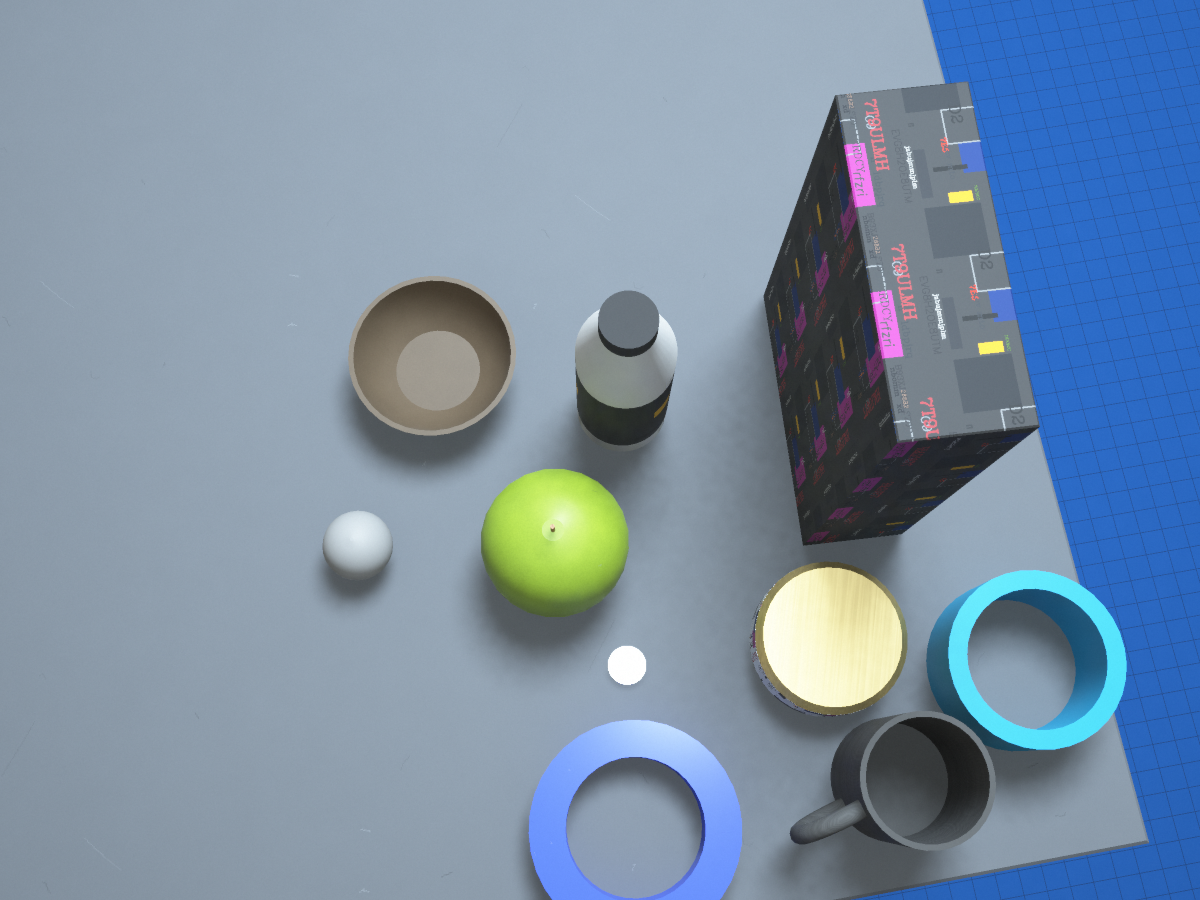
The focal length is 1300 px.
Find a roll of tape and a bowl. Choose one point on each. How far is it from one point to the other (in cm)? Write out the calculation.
Roll of tape: pixel (1084, 641), depth ≈ 73.1 cm
Bowl: pixel (432, 355), depth ≈ 78.9 cm
Offset in the image plane ≈ 41.0 cm
Depth offset = 78.9 - 73.1 = 5.8 cm
Straight-line distance = sqrt(offset in the image plane^2 + depth offset^2) = sqrt(41.0^2 + 5.8^2) = 41.4 cm
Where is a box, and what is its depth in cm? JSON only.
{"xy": [894, 317], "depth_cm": 54.1}
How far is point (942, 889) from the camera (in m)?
1.617
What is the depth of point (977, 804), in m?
0.666
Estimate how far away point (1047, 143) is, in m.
1.865
